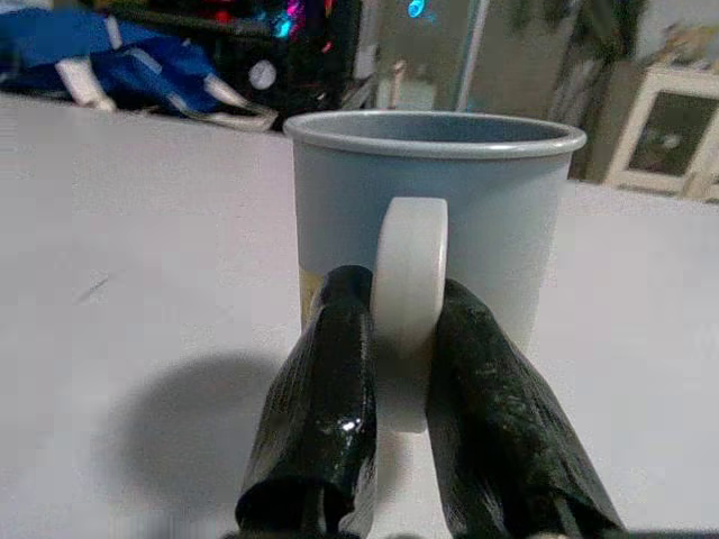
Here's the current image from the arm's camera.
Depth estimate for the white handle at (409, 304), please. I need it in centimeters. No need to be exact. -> Approximately 8cm.
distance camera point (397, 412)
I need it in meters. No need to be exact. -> It's 0.08m away.
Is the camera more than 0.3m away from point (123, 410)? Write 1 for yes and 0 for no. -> 0
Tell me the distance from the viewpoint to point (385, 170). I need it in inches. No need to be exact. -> It's 4in away.
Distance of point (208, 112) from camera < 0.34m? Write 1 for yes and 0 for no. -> 0
